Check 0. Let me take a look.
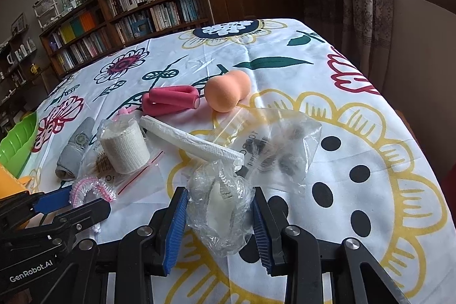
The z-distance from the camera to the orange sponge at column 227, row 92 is 19.5 cm.
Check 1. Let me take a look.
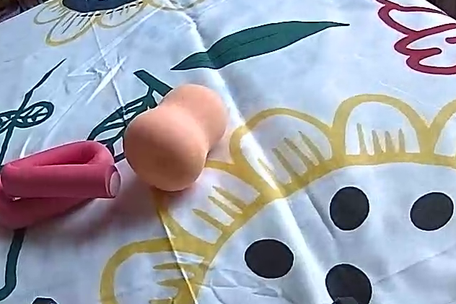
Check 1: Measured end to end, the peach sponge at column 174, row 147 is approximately 5.2 cm.
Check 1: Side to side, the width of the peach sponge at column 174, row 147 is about 3.4 cm.
